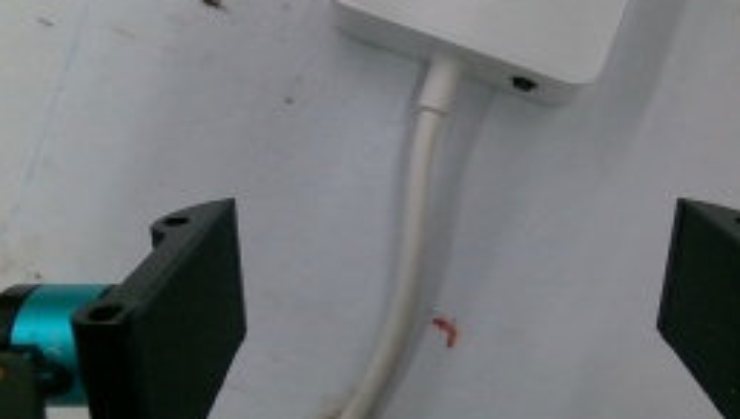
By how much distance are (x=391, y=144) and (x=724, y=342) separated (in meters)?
0.134

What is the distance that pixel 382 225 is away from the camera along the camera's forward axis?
20.9 centimetres

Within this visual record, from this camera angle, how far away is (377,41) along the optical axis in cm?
20.5

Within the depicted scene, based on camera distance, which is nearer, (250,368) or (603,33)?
(603,33)

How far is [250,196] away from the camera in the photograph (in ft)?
0.697

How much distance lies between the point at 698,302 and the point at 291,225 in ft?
0.446

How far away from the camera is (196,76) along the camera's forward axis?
215 mm

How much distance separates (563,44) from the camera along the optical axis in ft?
0.586

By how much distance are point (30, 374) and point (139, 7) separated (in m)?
0.177

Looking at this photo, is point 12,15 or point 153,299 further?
point 12,15

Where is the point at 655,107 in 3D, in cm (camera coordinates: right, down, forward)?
(9.6, -3.4, 20.5)

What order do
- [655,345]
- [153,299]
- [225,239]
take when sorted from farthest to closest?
[655,345], [225,239], [153,299]

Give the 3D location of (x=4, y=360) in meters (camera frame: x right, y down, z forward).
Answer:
(-0.041, 0.017, 0.071)

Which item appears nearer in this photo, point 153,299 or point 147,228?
point 153,299

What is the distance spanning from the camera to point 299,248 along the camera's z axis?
211mm

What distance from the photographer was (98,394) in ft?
0.245

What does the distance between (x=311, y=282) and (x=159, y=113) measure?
0.077 m

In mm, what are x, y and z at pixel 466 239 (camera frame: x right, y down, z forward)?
(32, 10, 207)

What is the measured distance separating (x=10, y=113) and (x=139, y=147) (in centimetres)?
4.7

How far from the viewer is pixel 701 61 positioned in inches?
8.06

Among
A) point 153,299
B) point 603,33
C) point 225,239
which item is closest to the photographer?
point 153,299

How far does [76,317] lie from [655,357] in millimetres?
185

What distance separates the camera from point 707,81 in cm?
20.4
